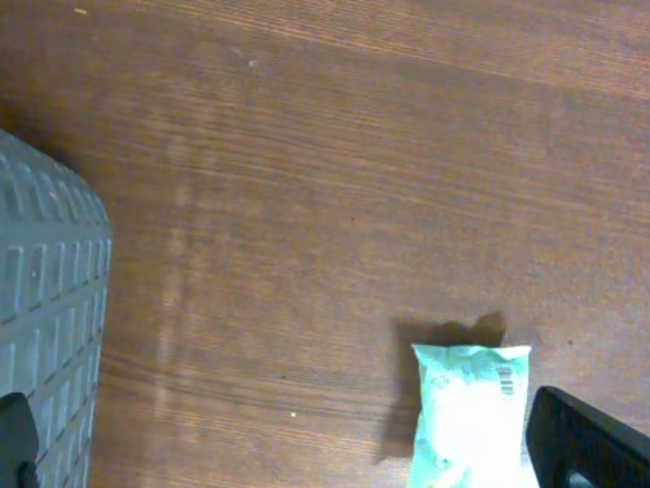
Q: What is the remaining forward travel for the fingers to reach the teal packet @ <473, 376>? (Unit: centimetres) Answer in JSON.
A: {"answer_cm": 19.1}
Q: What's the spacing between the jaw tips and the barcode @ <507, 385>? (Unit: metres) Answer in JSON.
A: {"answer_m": 0.290}
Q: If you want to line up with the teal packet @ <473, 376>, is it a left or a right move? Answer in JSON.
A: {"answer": "right"}
